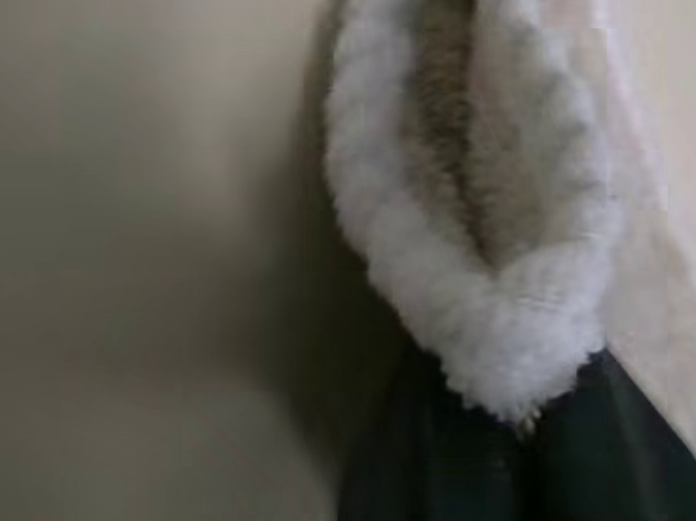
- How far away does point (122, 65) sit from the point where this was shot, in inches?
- 3 inches.
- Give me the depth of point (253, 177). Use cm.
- 8 centimeters from the camera.
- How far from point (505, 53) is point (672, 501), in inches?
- About 2 inches apart.
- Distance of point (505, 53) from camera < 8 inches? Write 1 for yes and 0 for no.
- 1
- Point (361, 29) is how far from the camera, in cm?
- Its depth is about 9 centimeters.
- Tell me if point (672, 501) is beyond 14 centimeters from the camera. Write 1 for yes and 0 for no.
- 0
